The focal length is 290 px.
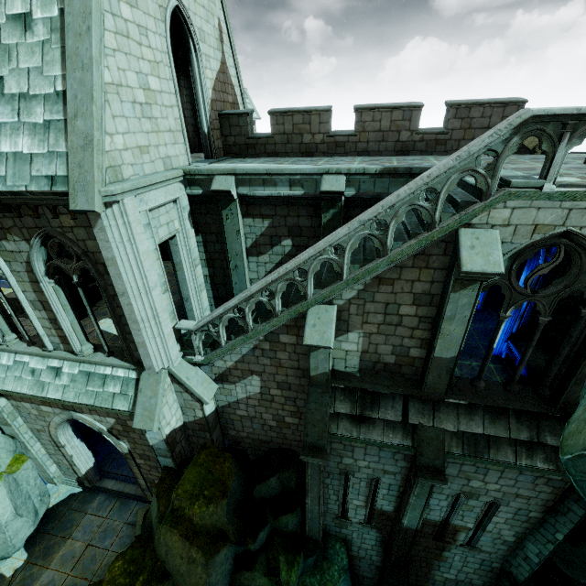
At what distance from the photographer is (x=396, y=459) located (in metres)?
8.74

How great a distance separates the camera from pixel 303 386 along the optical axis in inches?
372

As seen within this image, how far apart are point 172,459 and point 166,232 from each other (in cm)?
757

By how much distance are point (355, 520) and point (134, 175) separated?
13.6m

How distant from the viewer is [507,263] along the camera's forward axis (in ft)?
20.8

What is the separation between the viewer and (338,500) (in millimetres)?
10508

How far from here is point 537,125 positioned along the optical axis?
5.04m

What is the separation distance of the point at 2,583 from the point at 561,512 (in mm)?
18644

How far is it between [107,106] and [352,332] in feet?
26.2

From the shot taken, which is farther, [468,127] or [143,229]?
[468,127]

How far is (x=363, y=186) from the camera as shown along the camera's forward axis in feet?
27.2

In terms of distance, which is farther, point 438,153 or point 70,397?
point 438,153

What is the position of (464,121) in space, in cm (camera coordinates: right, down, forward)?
(595, -595, 1015)

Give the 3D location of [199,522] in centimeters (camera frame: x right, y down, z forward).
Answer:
(-273, 667, 852)

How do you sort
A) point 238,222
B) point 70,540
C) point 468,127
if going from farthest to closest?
point 70,540, point 468,127, point 238,222

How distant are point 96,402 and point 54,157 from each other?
23.9 feet

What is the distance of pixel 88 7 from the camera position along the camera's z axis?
583 cm

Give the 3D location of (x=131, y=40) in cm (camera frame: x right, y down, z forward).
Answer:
(-391, -611, 710)

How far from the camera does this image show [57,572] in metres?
10.8

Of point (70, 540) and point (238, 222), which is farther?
point (70, 540)

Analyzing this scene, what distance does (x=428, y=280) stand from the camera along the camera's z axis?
6.88 meters

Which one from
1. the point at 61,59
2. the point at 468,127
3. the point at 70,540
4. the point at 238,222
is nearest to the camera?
the point at 61,59

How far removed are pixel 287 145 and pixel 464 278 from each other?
8.74 m
